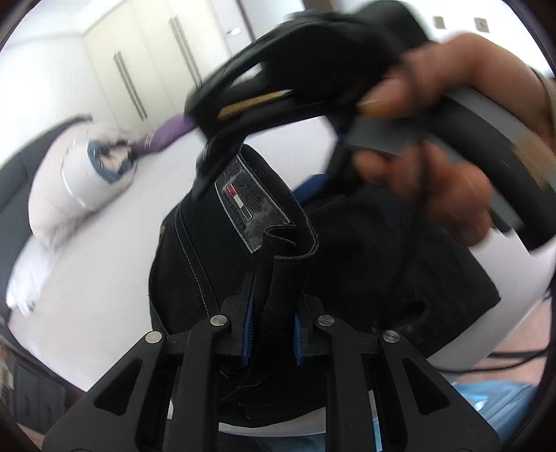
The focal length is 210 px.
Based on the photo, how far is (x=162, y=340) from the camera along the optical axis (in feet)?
0.217

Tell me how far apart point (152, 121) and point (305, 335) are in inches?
116.47

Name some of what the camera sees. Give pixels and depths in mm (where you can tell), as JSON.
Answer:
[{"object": "black pants", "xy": [208, 250]}, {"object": "wardrobe", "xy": [138, 76], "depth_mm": 1733}]

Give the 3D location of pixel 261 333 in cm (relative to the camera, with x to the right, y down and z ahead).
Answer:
(-0.6, 5.2, 9.6)

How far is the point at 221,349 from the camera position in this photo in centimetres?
6.8

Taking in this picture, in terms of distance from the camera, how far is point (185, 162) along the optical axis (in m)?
0.861

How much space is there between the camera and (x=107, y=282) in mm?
448

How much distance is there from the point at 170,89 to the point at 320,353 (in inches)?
111.82

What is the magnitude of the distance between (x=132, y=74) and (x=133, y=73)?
24mm

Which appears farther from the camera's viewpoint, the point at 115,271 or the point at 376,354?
the point at 115,271

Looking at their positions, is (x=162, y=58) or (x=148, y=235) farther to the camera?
(x=162, y=58)

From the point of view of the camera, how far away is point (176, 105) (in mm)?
2128

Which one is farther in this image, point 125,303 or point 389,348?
point 125,303

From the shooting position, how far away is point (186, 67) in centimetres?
184.4

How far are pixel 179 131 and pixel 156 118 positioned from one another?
163.2 cm

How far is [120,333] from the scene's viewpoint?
320mm

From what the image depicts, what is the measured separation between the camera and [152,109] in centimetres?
207.8

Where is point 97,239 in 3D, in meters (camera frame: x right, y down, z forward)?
(-0.726, 0.054, 0.660)
